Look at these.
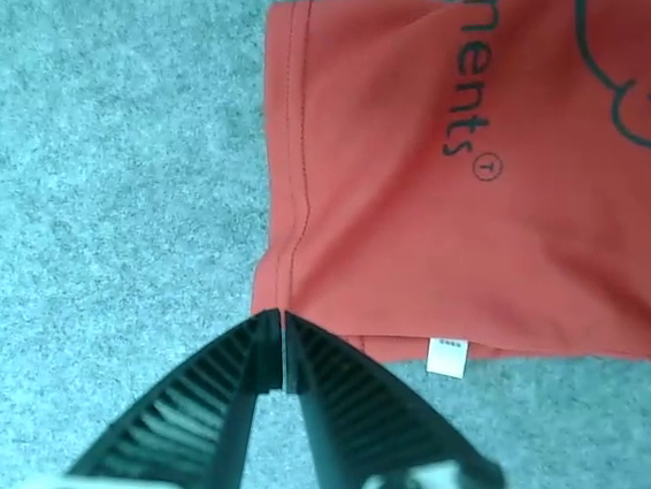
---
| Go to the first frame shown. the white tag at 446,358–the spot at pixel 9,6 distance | 24.7cm. |
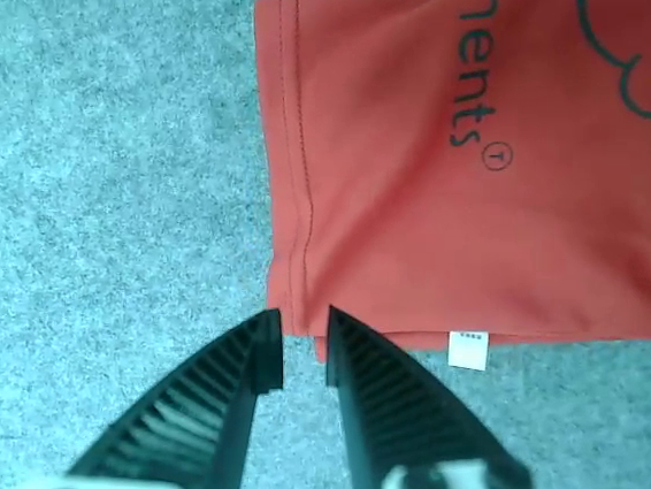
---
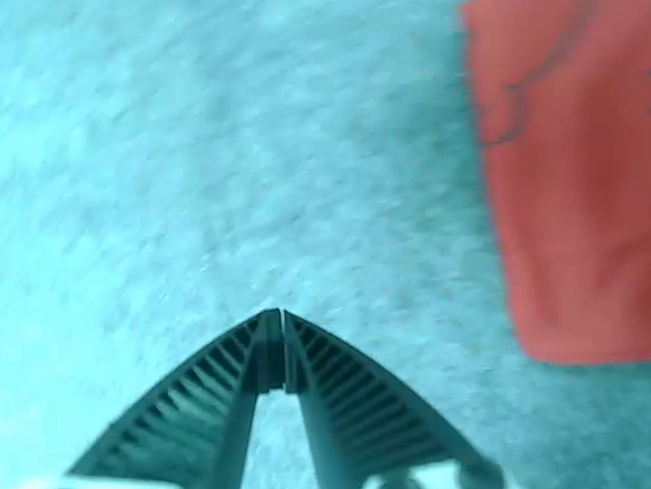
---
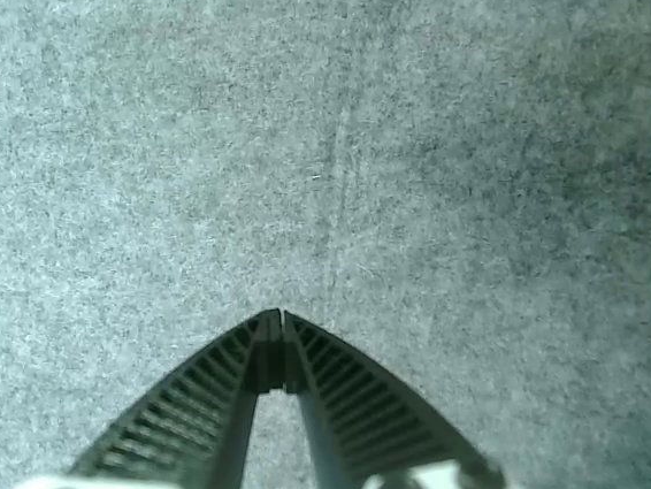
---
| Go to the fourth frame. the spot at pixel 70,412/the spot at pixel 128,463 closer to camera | The spot at pixel 128,463. |
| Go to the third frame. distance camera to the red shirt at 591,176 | 20.8cm. |
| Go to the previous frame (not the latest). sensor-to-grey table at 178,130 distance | 25.6cm. |
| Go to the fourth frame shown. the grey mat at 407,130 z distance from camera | 22.8cm. |
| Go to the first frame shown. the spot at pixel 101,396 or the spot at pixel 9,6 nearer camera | The spot at pixel 9,6. |
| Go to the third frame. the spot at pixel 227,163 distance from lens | 25.3cm. |
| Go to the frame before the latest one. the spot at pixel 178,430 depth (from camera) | 9.1cm. |
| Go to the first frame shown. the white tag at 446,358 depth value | 21.9cm. |
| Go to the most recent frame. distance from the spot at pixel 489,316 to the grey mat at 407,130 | 8.8cm. |
